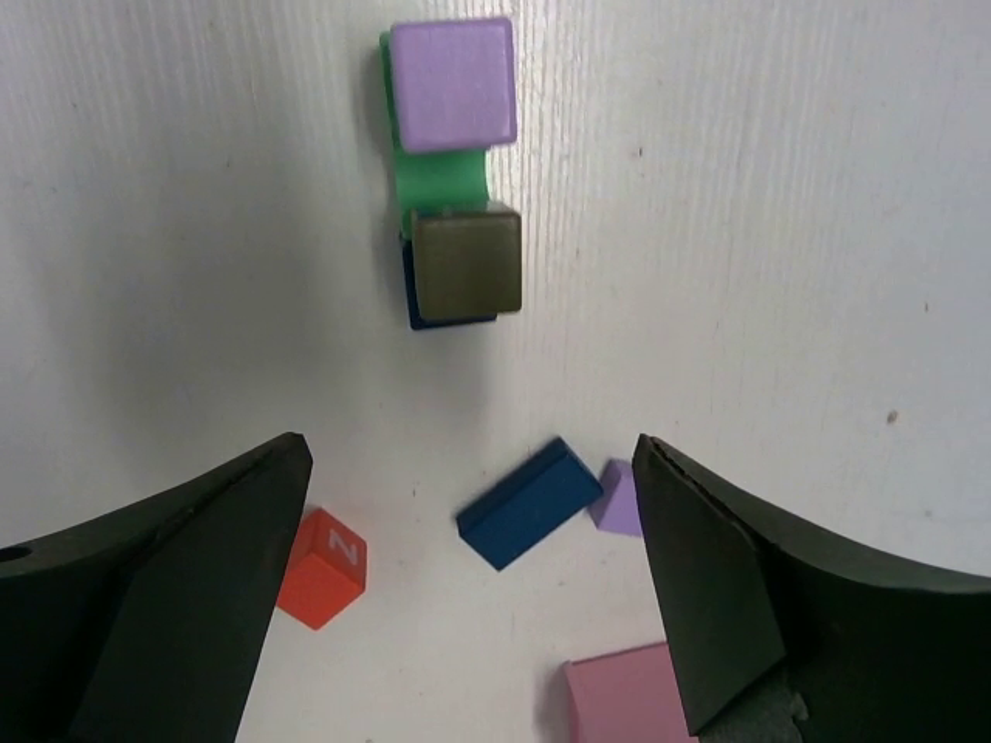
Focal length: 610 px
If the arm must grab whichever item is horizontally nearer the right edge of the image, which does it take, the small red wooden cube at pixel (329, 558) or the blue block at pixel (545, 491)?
The blue block.

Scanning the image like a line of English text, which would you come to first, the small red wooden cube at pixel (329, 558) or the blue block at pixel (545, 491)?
The small red wooden cube.

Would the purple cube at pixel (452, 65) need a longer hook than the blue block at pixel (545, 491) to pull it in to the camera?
No.

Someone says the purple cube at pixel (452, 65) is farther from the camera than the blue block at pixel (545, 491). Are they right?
No.

